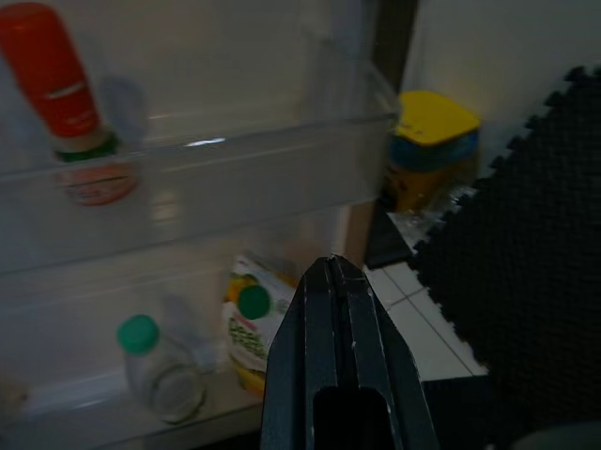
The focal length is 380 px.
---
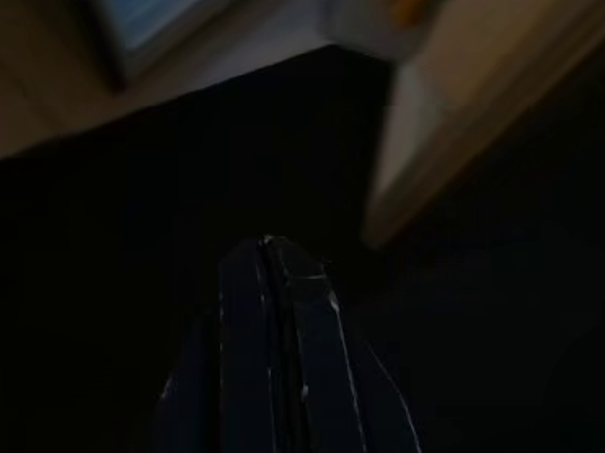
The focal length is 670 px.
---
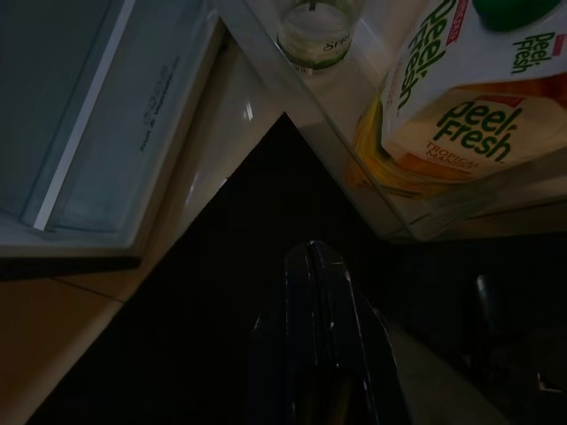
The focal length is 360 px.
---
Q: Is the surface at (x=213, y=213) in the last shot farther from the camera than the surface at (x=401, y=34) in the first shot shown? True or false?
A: True.
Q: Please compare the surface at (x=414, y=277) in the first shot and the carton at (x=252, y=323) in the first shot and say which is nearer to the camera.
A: carton at (x=252, y=323) in the first shot
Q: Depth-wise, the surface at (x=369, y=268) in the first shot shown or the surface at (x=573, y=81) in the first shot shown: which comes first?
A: surface at (x=573, y=81) in the first shot shown
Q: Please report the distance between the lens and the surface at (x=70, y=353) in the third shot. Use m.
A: 0.639
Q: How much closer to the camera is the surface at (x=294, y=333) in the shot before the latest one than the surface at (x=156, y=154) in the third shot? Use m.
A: 0.500
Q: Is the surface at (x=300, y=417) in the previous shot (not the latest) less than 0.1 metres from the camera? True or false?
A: True.
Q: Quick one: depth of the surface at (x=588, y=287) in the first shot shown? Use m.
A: 0.711
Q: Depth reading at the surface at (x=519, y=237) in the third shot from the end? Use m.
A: 0.814
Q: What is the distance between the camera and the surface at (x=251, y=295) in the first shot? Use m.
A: 0.384
